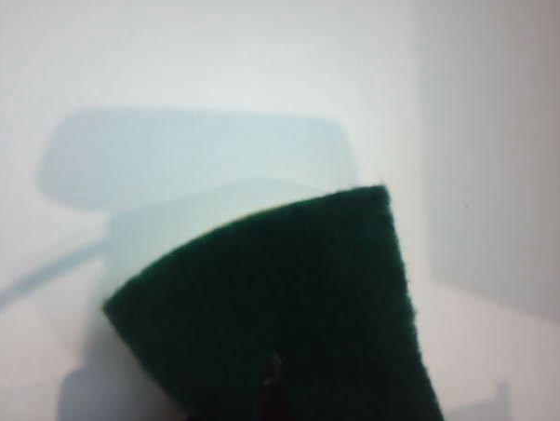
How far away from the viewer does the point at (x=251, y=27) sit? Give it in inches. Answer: 4.9 in
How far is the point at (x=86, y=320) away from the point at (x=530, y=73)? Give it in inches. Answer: 6.9 in
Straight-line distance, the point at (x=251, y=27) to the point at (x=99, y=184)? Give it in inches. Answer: 2.5 in
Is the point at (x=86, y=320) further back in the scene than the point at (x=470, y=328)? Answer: Nope
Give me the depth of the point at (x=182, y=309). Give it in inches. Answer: 3.2 in
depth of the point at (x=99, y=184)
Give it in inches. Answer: 4.2 in
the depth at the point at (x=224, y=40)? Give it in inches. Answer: 4.8 in
